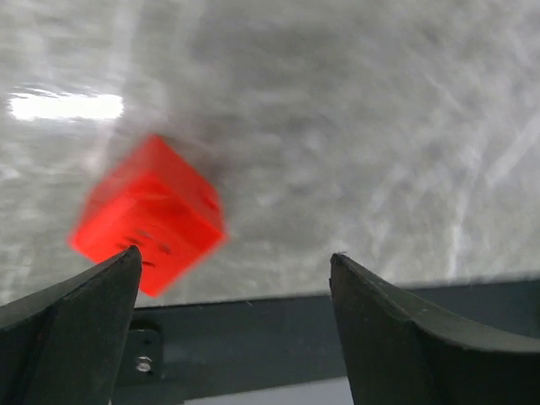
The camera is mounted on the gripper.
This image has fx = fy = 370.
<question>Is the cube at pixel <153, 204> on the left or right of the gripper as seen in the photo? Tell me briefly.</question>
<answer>Left, I think.</answer>
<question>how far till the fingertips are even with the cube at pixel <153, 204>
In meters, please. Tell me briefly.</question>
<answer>0.035 meters more.</answer>
